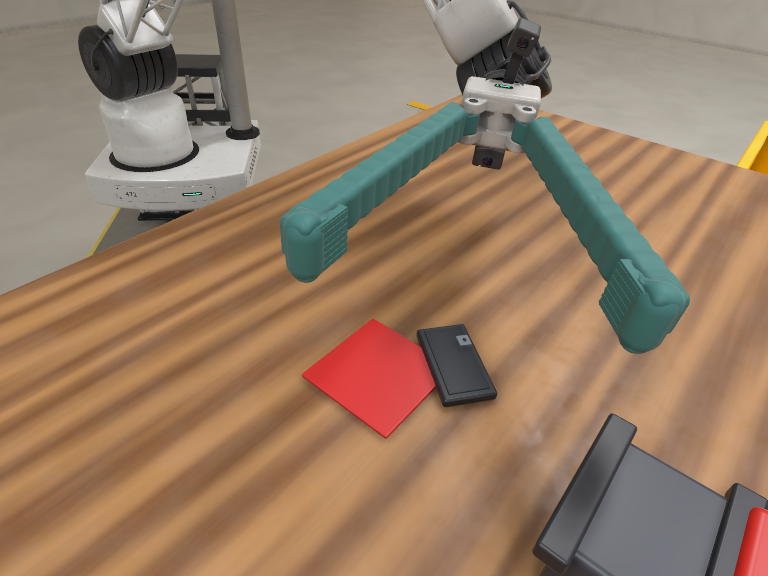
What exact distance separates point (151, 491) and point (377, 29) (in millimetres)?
5105

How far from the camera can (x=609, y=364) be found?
472 millimetres

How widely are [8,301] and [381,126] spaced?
8.564 ft

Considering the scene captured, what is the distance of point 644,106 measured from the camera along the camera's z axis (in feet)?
10.981

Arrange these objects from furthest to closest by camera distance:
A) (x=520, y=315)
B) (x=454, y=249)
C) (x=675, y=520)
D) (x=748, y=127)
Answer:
(x=748, y=127) → (x=454, y=249) → (x=520, y=315) → (x=675, y=520)

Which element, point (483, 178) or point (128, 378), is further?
point (483, 178)

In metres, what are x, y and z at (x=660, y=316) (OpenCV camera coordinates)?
(0.154, 0.016, 0.276)

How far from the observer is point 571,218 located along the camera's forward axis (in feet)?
1.272

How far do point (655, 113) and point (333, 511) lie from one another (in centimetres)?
366.3

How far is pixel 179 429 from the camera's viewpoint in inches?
15.75

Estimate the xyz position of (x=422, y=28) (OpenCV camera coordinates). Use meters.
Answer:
(0.377, -2.540, 4.838)

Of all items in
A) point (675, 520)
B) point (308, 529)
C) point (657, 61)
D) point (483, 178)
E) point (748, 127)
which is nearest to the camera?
point (675, 520)

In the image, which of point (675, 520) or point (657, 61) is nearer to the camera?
point (675, 520)

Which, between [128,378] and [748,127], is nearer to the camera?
[128,378]

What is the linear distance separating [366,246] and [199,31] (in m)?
4.719

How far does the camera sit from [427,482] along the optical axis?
37.3cm

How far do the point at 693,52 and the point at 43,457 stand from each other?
5651mm

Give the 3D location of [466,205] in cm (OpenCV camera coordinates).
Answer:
(11.6, -11.6, 69.3)

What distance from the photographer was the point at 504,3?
558 millimetres

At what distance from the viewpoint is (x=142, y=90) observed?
3.564 ft

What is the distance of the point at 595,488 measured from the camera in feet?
1.000

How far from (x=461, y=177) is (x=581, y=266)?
9.79 inches

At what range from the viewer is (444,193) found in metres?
0.717
